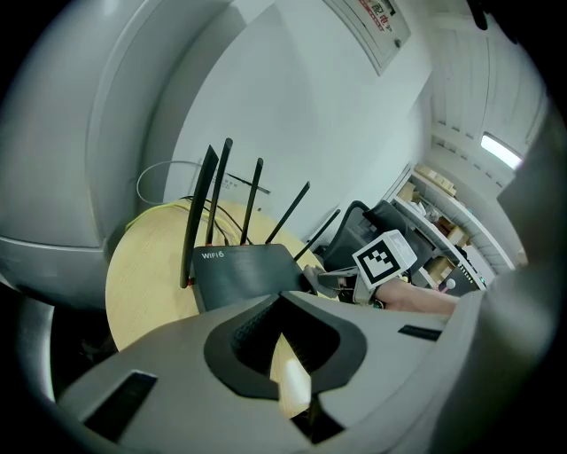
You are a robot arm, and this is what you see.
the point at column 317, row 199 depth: 0.76 m
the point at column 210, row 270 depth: 0.20 m
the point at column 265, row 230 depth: 0.48 m
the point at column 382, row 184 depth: 1.32 m
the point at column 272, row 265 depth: 0.29 m
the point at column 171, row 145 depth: 0.32 m
